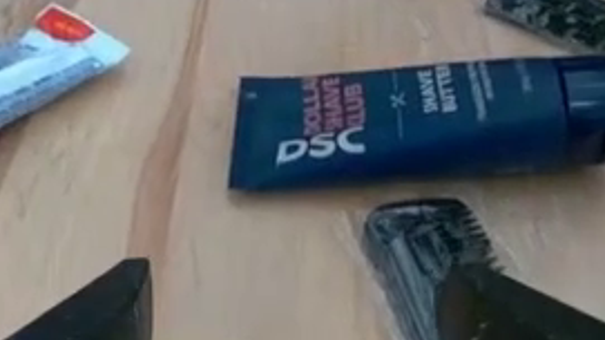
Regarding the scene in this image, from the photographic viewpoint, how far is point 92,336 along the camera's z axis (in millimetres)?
76

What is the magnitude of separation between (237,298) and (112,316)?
90mm

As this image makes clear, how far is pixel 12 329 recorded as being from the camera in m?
0.161

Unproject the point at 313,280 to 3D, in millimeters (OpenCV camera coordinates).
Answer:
(2, 27, 177)

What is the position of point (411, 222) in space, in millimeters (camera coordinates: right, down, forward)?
(27, 13, 187)

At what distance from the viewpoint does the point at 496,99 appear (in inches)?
7.43

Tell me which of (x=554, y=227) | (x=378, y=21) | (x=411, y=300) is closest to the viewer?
(x=411, y=300)

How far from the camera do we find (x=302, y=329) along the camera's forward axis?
0.548 ft

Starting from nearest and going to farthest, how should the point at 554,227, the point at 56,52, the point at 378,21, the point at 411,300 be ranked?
the point at 411,300
the point at 554,227
the point at 56,52
the point at 378,21

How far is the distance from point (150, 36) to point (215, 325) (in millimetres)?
114

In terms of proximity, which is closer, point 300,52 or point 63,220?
point 63,220

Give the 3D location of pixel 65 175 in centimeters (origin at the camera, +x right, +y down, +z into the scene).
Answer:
(-6.6, 0.2, 19.5)

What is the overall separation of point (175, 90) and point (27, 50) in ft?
0.155

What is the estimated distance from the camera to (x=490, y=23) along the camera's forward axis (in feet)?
0.837

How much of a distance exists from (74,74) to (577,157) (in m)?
0.141

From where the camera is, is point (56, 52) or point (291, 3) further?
point (291, 3)

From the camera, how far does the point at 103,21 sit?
24.6cm

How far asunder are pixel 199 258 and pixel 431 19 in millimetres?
127

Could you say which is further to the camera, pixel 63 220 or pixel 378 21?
pixel 378 21

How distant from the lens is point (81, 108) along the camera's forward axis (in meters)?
0.214

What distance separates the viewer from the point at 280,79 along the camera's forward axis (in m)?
0.210

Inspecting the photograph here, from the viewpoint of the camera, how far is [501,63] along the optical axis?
0.196 m
